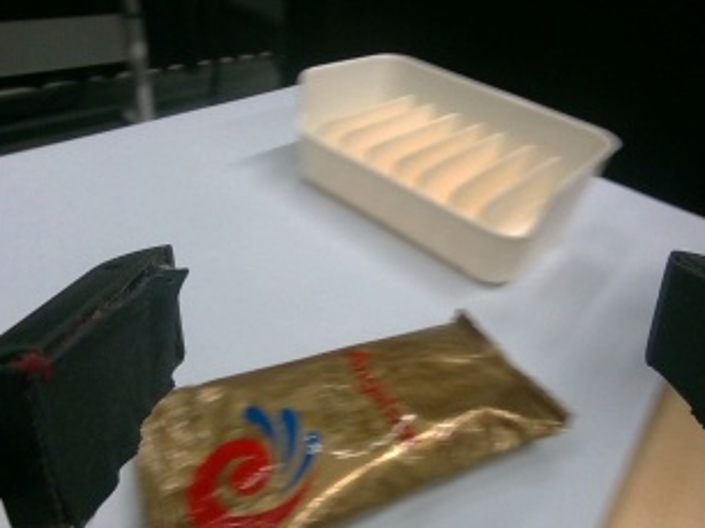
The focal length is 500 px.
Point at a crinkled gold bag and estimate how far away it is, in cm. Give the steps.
Position in the image: (291, 443)
Opposite edges: (144, 485), (532, 385)
Size in pixels = √((532 - 144)² + (485 - 385)²) = 401 px
Actual size ≈ 19.0 cm
Distance from the camera = focal length · actual size / size in pixels = 500 · 19.0 / 401 = 23.7 cm
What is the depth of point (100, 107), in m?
1.99
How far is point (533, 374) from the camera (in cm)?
30.2
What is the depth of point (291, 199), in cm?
42.3
